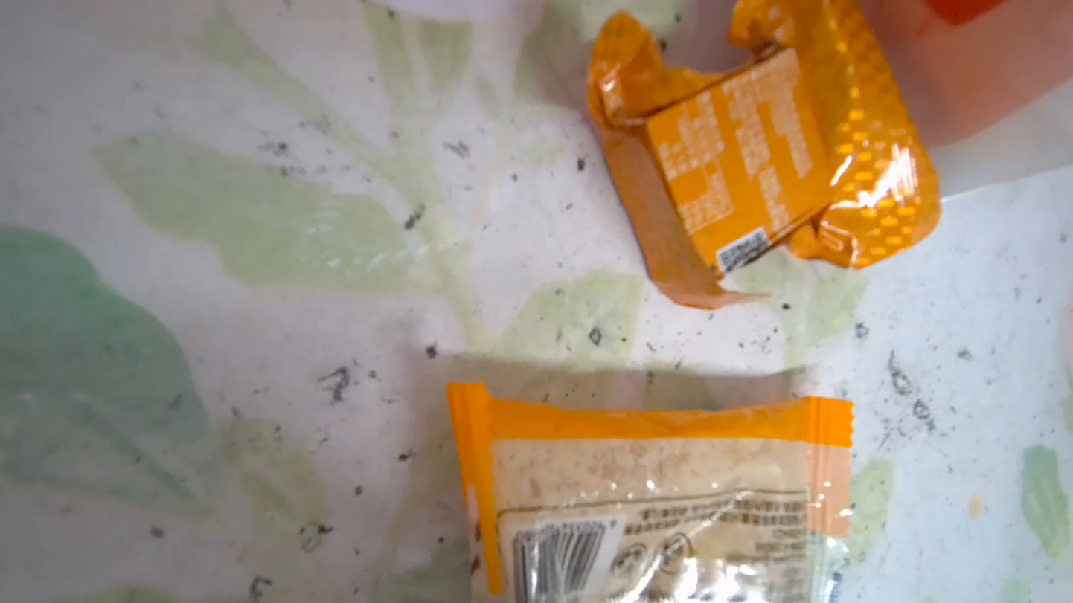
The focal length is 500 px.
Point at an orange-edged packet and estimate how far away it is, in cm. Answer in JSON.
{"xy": [760, 156], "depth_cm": 10.0}
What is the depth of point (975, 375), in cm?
16.5
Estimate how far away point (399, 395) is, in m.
0.09
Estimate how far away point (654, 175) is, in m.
0.09
